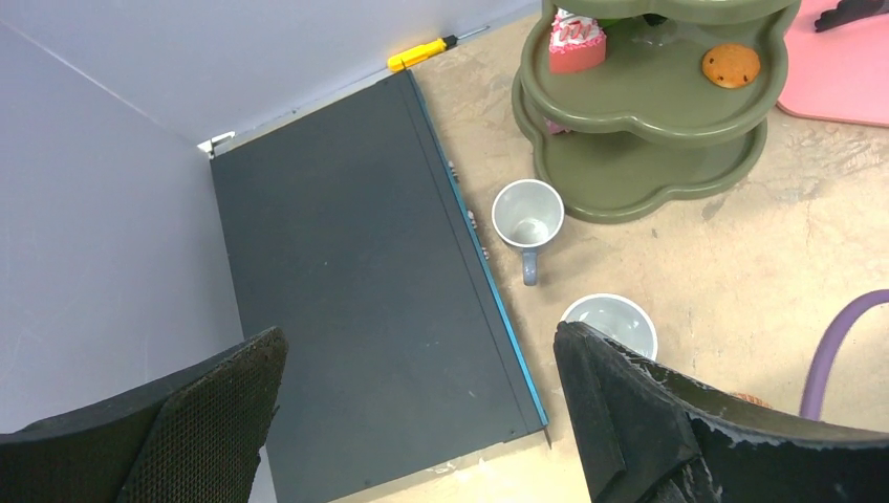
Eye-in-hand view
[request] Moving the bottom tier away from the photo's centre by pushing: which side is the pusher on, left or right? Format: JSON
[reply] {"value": "left"}
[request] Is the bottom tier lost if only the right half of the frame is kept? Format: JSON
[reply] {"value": "no"}
